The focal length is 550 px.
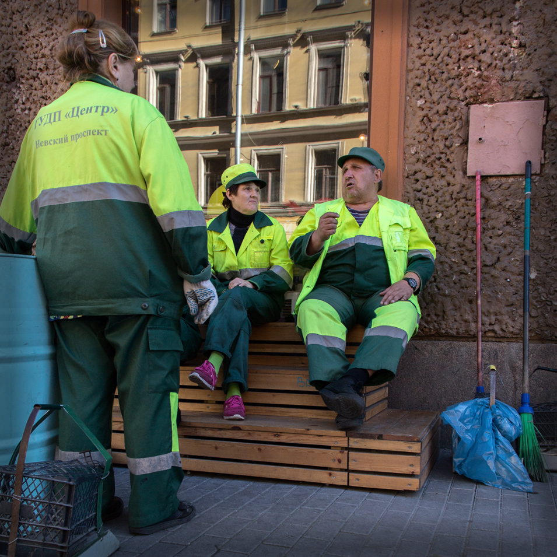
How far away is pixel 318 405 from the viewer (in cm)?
331

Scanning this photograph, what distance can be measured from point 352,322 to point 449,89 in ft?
6.44

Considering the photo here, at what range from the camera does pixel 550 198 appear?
3.85m

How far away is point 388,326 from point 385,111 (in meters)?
1.98

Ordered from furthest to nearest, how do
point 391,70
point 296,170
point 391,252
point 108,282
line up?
point 296,170, point 391,70, point 391,252, point 108,282

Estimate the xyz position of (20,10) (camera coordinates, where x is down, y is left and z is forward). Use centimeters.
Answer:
(-266, 256, 548)

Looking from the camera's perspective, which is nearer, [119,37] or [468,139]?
[119,37]

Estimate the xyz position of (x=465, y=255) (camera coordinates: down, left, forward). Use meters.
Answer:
(-0.17, -1.35, 4.02)

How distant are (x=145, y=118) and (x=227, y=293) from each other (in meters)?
1.52

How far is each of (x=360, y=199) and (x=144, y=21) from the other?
131 inches

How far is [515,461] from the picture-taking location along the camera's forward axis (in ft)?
9.90

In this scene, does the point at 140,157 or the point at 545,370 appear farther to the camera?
the point at 545,370

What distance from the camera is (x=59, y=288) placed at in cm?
224

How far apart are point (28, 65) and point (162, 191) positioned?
422 centimetres

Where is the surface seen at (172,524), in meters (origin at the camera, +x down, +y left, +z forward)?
(1.05, 0.45, 2.37)

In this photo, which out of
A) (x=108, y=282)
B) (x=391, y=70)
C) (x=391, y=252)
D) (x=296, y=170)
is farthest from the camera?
(x=296, y=170)

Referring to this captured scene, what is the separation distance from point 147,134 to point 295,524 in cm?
177

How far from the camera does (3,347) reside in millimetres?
1981

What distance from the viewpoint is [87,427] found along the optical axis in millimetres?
2086

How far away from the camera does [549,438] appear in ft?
11.3

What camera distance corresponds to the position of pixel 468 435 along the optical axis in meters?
3.11

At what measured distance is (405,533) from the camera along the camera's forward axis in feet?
7.67

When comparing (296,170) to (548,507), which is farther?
(296,170)
